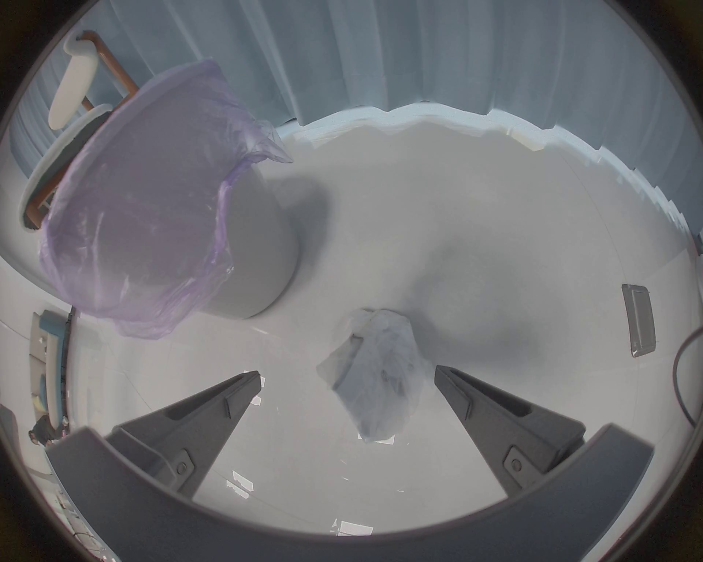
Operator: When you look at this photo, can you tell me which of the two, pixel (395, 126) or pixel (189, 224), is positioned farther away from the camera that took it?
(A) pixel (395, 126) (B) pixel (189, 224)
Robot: A
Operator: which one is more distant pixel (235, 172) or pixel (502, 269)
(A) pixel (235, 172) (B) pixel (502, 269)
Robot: B
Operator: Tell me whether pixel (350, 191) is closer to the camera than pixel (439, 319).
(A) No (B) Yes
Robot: A
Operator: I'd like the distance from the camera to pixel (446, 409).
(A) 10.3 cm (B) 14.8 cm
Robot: B
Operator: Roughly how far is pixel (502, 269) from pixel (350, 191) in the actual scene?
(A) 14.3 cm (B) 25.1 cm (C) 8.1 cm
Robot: B
